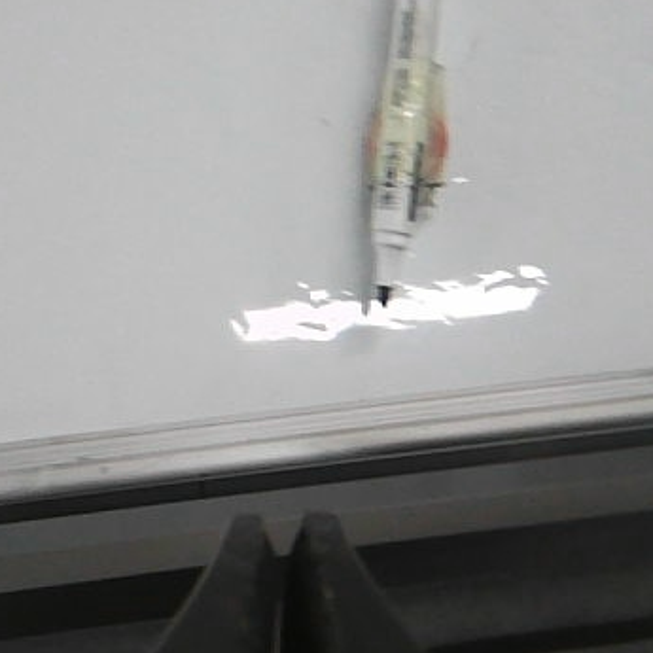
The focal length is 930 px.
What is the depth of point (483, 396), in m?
0.340
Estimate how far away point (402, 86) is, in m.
0.322
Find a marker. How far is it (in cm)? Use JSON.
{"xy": [407, 137], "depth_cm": 32.1}
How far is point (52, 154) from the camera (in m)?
0.332
